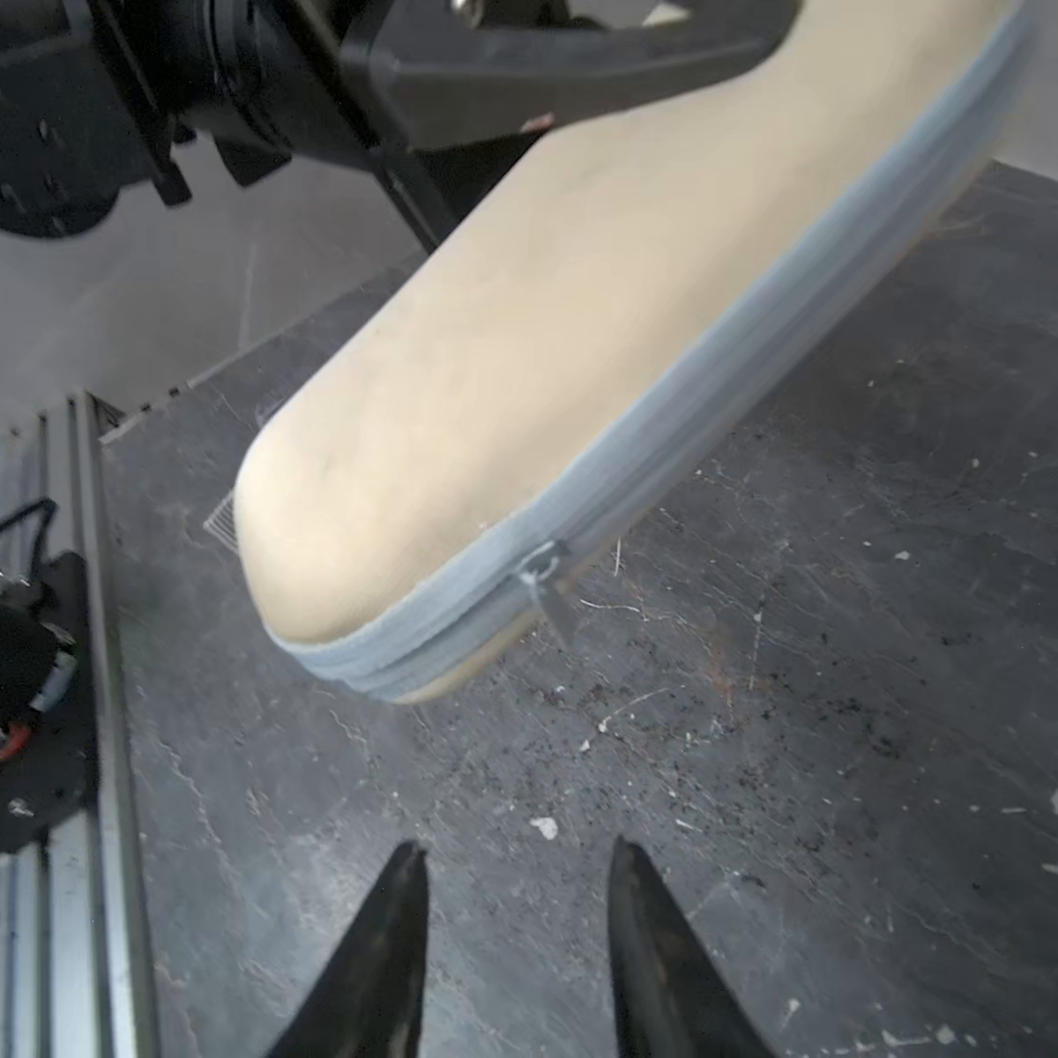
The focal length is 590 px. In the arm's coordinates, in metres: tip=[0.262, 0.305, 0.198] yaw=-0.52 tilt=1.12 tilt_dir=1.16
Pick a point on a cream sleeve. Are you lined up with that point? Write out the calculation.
Cream sleeve: at (532, 365)
Where the gripper would land if lowered vertically: (622, 957)
Gap right in the picture ≈ 0.009 m, ignoring height (the point only appears left of the landing spot because of the viewpoint)
Gap up in the picture ≈ 0.069 m
Picture right, in the arm's axes = (cos(yaw), sin(yaw)) = (cos(-0.52), sin(-0.52)) = (0.868, -0.497)
Picture up, in the arm's axes = (-sin(yaw), cos(yaw)) = (0.497, 0.868)
Move = gap right × picture right + gap up × picture up = 0.009 × (0.868, -0.497) + 0.069 × (0.497, 0.868) = (0.042, 0.055) m
New position = tip + move = (0.262, 0.305) + (0.042, 0.055) = (0.304, 0.360) m
Distance to move = √(0.042² + 0.055²) = 0.069 m
Lined up (within 0.02 m)? 0.069 ≥ 0.02, so no
